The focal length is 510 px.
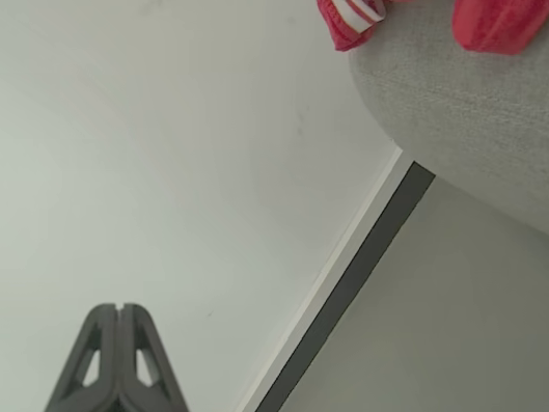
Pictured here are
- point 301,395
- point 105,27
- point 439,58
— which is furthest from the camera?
point 301,395

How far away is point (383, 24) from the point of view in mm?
362

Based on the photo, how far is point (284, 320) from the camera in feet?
2.636

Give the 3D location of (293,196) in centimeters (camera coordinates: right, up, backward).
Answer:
(2.2, 1.2, -72.9)

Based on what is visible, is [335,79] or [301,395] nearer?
[335,79]

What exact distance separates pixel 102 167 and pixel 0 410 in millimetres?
432

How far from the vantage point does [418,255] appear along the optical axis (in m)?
0.760

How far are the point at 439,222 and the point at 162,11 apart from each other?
1.454ft

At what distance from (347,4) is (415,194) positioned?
18.94 inches

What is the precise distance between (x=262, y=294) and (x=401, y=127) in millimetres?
435

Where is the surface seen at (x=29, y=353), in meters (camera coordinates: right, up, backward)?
(-0.354, -0.213, -0.675)

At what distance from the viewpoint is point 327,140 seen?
2.343 ft

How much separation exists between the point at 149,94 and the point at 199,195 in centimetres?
14.4

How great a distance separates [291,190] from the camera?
0.724 meters

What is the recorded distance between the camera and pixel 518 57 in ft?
0.879

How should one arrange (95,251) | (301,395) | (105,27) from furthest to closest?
1. (301,395)
2. (95,251)
3. (105,27)

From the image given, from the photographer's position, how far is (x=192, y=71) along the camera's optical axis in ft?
2.036

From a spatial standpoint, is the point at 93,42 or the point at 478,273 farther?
the point at 478,273

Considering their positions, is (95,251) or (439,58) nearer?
(439,58)

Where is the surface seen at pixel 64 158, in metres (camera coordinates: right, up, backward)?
(-0.253, 0.064, -0.600)

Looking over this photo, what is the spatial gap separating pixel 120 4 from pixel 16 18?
0.115 meters

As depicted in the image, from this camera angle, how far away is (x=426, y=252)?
75.0 cm

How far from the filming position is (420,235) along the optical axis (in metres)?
0.772
